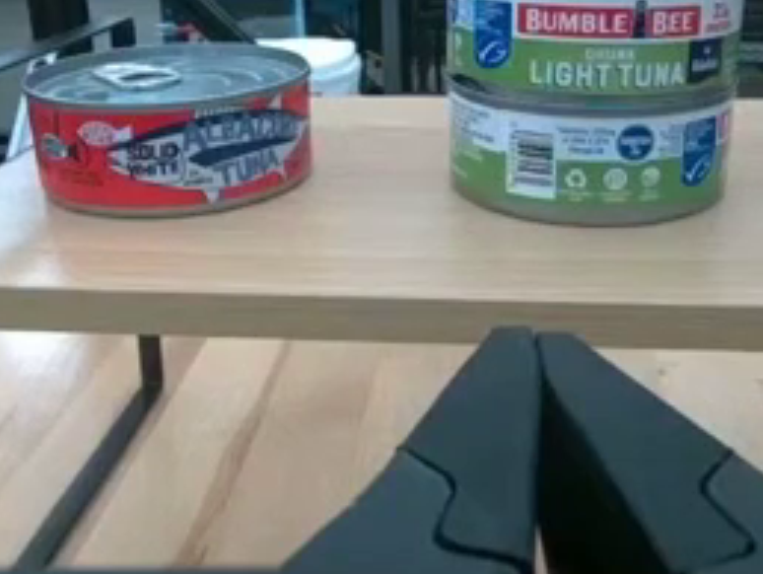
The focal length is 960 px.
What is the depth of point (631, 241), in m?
0.248
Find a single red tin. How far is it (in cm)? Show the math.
Location: (170, 122)
Edges: (31, 128), (309, 128)
Size in the image = 309 - 31 = 278 px
Physical size ≈ 7.8 cm
Distance from the camera = focal length · physical size / size in the image = 960 · 7.8 / 278 = 26.9 cm
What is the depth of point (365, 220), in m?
0.263
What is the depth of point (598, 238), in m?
0.251
